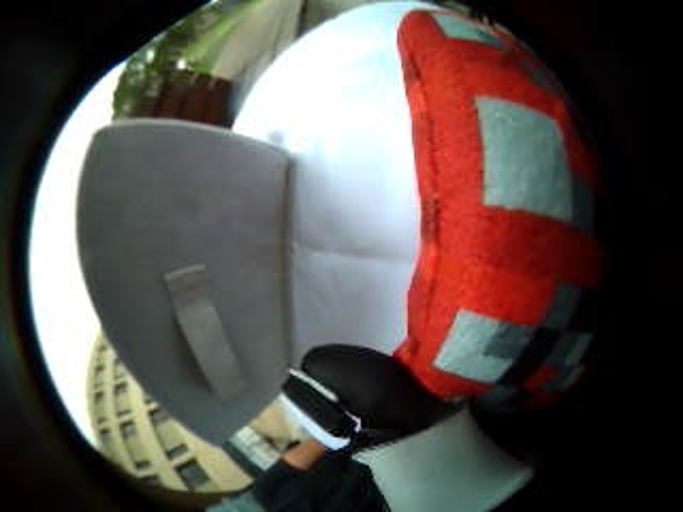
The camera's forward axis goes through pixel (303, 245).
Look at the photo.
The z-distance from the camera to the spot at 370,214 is 137 mm.
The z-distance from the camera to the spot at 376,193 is 131 mm.
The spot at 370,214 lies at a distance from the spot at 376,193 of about 19 mm.
